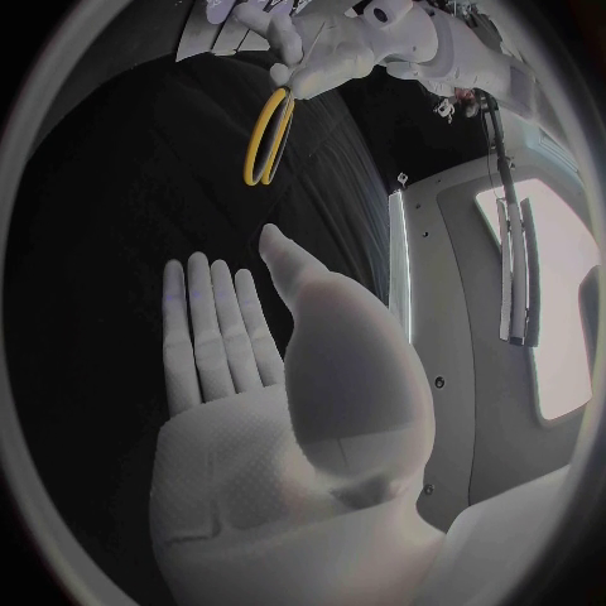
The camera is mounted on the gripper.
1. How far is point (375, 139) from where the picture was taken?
That's 185.4 centimeters.
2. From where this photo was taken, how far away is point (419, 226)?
The depth is 167.6 centimeters.
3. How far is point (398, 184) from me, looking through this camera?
Looks like 216.9 centimeters.
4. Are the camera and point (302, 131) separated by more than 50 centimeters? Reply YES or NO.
YES
